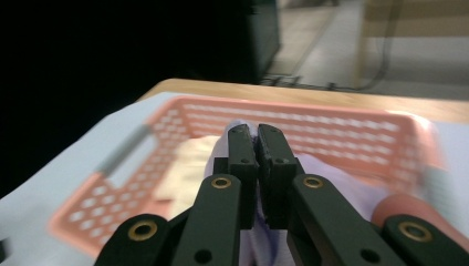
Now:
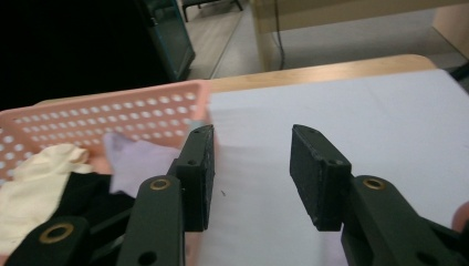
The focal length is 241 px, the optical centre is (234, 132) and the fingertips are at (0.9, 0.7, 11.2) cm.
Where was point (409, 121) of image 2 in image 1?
out of view
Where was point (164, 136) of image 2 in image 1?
[329, 155]
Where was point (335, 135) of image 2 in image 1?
out of view
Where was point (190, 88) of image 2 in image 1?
[396, 120]
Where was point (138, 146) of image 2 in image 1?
[304, 159]
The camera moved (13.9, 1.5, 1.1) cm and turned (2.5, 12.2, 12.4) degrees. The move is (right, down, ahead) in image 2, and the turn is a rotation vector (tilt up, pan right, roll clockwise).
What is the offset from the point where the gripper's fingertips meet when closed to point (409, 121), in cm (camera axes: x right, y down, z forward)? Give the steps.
Same point in image 1: out of view, so can't triangulate
Depth: about 24.3 cm
Right of the camera: about 17.9 cm
Down from the camera: about -1.2 cm
Offset = (right, down, depth) - fingertips = (17.9, -1.2, 24.3) - (0.9, 0.7, 11.2) = (17.0, -1.9, 13.1) cm
Is that point where the fingertips would close? no
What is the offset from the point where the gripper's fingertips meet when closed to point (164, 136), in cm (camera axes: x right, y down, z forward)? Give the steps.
Same point in image 1: (329, 155)
Lens distortion: small
Corrected for the turn = (329, 155) rotated by (-2.5, -12.2, -12.4) degrees = (278, 149)
Parallax in x = 278 - 164 = 114 px
Pixels from centre = 278 - 234 = 44 px
Depth = (focal length * move right - pixels from centre * move ahead) / parallax = (241 * 13.9 - 44 * 1.1) / 114 = (3349.9 - 48.4) / 114 = 3301.5 / 114 = 29.0 cm
Right of the camera = (x - centre x) * depth / focal length = (164 - 234) * 29.0 / 241 = -8.4 cm
Down from the camera = (y - centre y) * depth / focal length = (136 - 132) * 29.0 / 241 = 0.5 cm
Offset = (right, down, depth) - fingertips = (-8.4, 0.5, 29.0) - (0.9, 0.7, 11.2) = (-9.3, -0.2, 17.8) cm
Is that point where the fingertips would close? no
